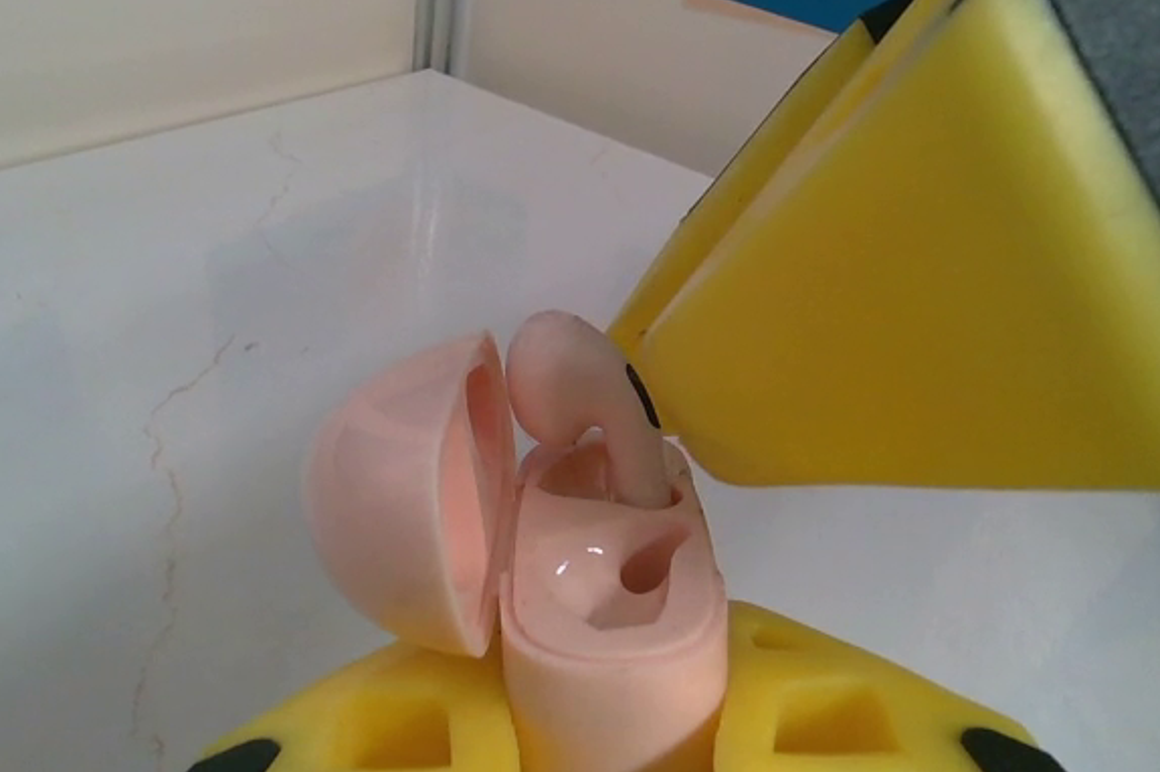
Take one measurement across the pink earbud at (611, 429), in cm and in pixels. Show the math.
Physical size ≈ 2.4 cm
Edge pixels: (515, 333), (669, 487)
Apparent size = √((669 - 515)² + (487 - 333)²) = 218 px
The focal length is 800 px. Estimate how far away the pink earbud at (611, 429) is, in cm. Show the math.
Distance = focal length × physical size / apparent size = 800 × 2.4 / 218 = 8.8 cm
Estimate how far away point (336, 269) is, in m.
0.44
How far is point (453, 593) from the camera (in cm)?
6.6
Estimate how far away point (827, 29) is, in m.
0.63
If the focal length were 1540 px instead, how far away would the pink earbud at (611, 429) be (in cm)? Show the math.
Distance = focal length × physical size / apparent size = 1540 × 2.4 / 218 = 17.0 cm
